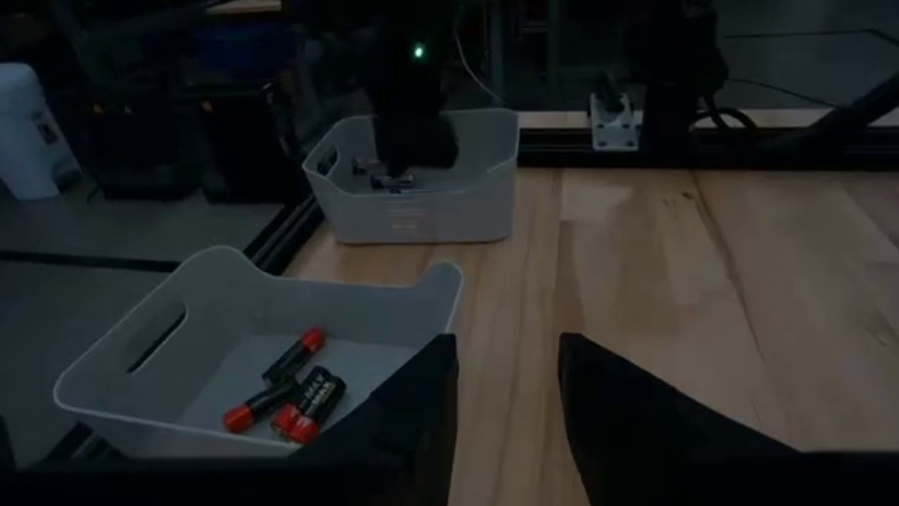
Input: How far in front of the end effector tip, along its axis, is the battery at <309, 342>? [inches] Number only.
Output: 8.2
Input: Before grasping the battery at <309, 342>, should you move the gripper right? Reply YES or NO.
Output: NO
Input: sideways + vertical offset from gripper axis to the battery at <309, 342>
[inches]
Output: left: 4.8 / down: 4.3
